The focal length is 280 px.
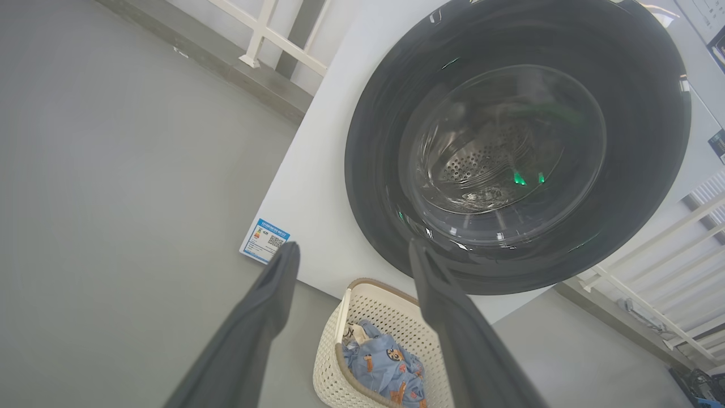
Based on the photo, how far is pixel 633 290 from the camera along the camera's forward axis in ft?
5.449

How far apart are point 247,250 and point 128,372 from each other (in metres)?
0.271

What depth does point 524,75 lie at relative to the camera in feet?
1.226

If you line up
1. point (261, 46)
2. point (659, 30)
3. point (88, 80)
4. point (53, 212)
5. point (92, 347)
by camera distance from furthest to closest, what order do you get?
point (261, 46), point (88, 80), point (53, 212), point (92, 347), point (659, 30)

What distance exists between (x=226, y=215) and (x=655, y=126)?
79.5cm

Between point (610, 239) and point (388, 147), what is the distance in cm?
39.3

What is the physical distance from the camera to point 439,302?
79 millimetres

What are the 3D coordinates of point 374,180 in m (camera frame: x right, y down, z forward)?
(0.019, -0.064, 0.436)

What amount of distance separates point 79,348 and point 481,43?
2.184 ft

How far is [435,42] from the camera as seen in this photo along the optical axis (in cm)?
32.6

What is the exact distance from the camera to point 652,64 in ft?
1.007

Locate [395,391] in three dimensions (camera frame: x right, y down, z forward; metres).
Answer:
(0.057, 0.295, 0.477)

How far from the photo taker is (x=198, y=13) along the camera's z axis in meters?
1.094

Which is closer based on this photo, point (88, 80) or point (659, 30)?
point (659, 30)

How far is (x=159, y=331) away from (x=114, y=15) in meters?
1.311

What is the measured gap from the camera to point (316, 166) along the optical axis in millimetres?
459

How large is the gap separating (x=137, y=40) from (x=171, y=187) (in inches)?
31.82

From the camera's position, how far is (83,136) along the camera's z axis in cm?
58.8

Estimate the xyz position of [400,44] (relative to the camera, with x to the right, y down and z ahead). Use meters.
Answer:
(0.047, -0.216, 0.332)

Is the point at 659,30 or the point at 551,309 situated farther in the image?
the point at 551,309

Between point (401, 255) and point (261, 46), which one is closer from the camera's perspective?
point (401, 255)

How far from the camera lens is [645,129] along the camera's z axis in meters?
0.354

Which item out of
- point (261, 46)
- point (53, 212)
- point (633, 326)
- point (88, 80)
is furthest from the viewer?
point (633, 326)
